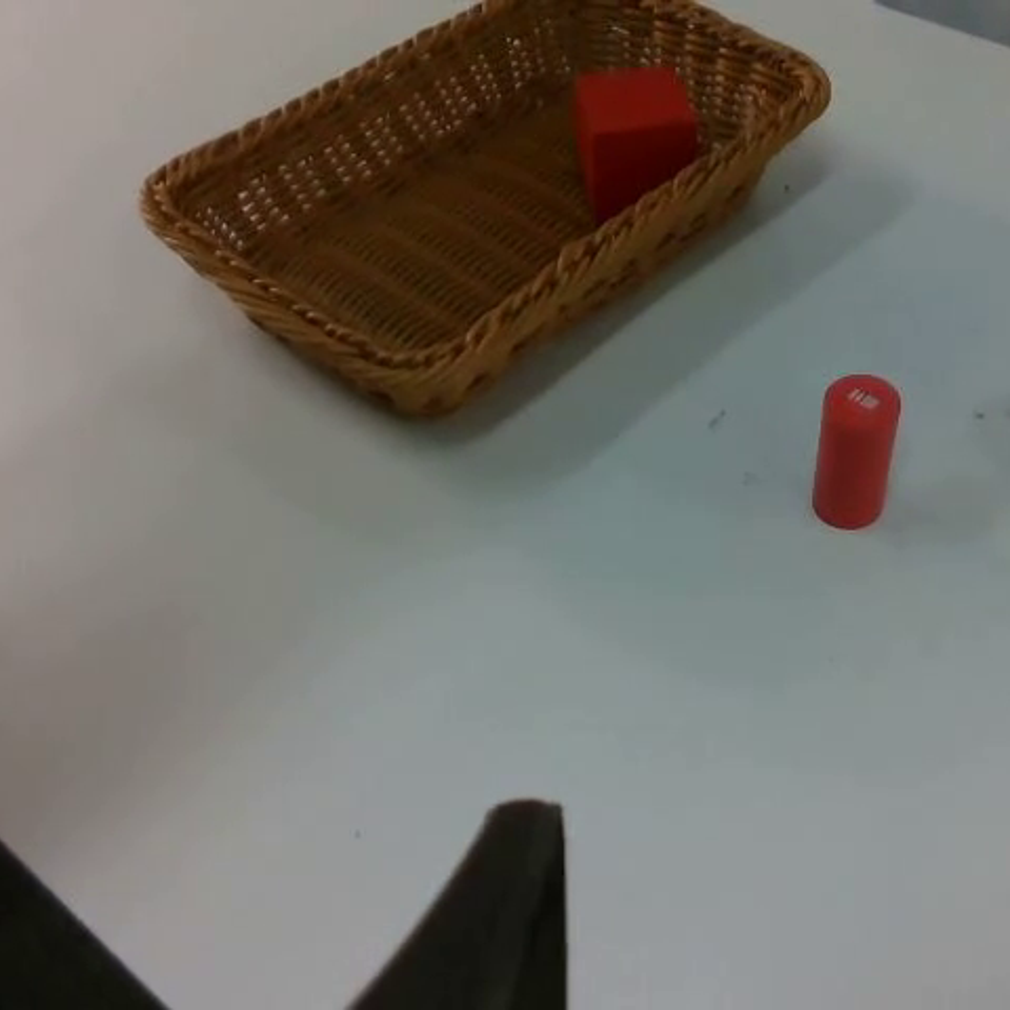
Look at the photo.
[request] Left or right: which way does the red cylinder travel to reach the basket at pixel 396,221 in this shot?
(A) left
(B) right
[reply] A
[request] camera frame: the location of the red block at pixel 634,114 relative to the basket at pixel 396,221, as left/right, up/down, forward/back distances?
(A) left: 11.7 centimetres, down: 3.8 centimetres, back: 4.4 centimetres
(B) right: 11.7 centimetres, down: 3.8 centimetres, back: 4.4 centimetres
(C) right: 11.7 centimetres, up: 3.8 centimetres, back: 4.4 centimetres
(D) left: 11.7 centimetres, up: 3.8 centimetres, back: 4.4 centimetres
[reply] C
[request] Compared to the red cylinder, is the basket at pixel 396,221 down or up on screen?
(A) up
(B) down
[reply] A
[request] Hey, quick question: would the red cylinder be narrow enough for the gripper if the fingers open to 1 centimetre?
(A) No
(B) Yes
[reply] A
